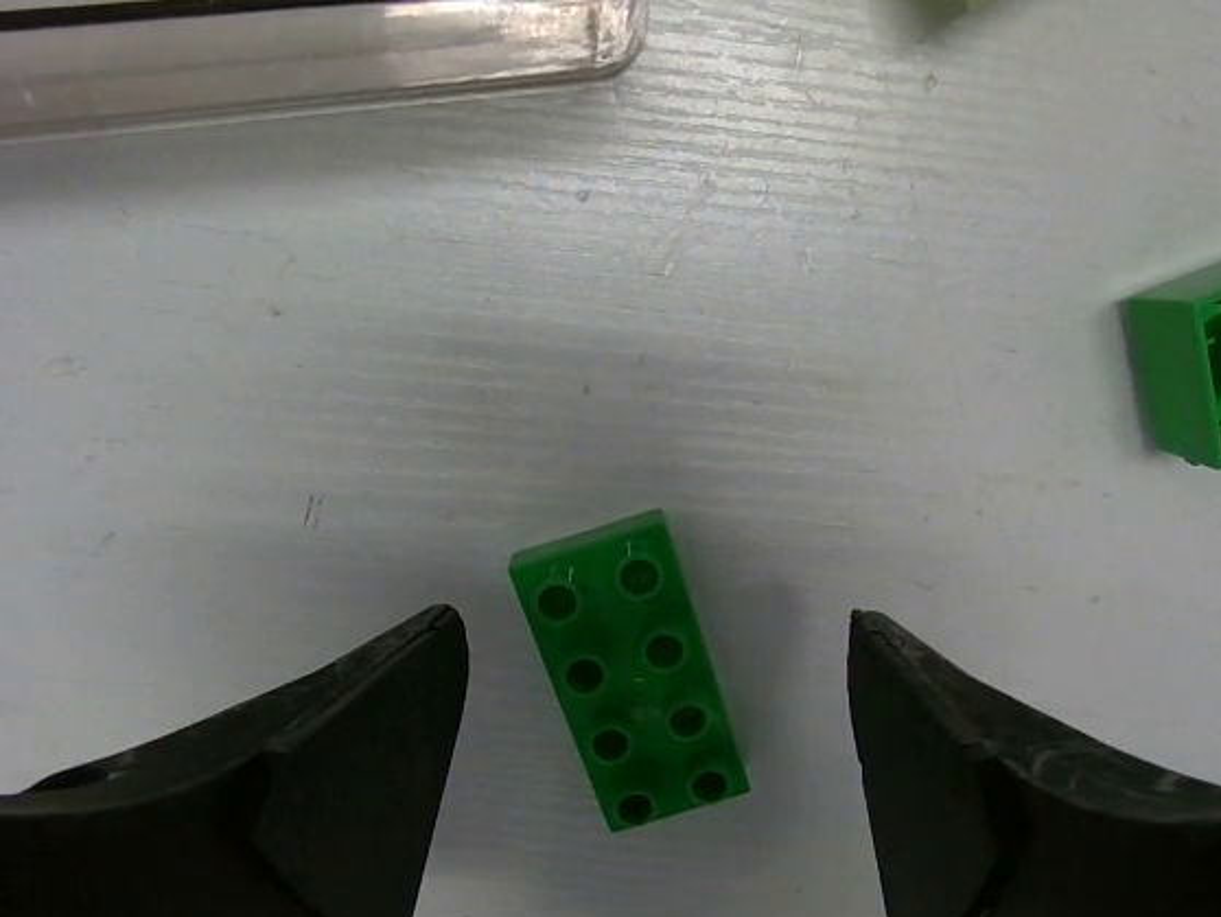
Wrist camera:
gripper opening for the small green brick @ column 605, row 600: 0.03 m.
